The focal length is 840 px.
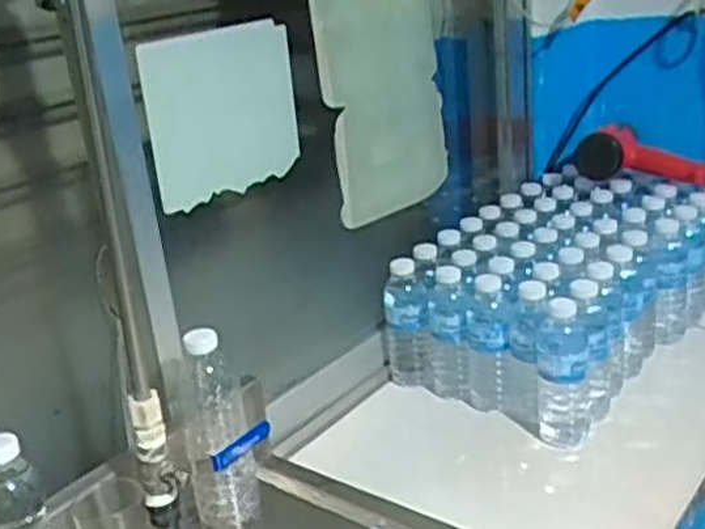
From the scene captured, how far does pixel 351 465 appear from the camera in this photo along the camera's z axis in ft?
3.482

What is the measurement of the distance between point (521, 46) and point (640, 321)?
478 mm

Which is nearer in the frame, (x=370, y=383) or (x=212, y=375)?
(x=212, y=375)

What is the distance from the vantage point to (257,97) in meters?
0.934

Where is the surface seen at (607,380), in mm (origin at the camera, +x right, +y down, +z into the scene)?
(304, 138, 1007)

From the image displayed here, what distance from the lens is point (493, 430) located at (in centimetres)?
102.9

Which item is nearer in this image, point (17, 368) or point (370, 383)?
point (17, 368)

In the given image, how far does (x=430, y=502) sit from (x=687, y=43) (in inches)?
29.53

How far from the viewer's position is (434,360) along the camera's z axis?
42.55 inches

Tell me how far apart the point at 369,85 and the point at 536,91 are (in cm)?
41.6

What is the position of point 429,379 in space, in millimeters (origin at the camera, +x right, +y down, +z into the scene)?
(101, 150, 1099)

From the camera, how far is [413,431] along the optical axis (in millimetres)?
1077

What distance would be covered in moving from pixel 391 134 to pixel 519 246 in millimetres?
225

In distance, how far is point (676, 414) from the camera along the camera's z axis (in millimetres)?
997

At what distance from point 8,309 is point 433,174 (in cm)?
57.3

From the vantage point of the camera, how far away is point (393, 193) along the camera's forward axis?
1115 mm

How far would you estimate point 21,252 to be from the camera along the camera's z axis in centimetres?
93.3

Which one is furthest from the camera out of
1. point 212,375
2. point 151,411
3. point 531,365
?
point 531,365

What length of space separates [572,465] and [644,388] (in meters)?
0.152

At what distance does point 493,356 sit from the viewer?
1007 mm

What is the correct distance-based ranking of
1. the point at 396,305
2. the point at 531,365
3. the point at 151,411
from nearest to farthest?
the point at 151,411 → the point at 531,365 → the point at 396,305

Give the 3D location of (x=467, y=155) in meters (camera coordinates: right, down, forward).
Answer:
(0.199, -0.189, 1.455)

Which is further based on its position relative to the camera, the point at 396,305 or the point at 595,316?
the point at 396,305
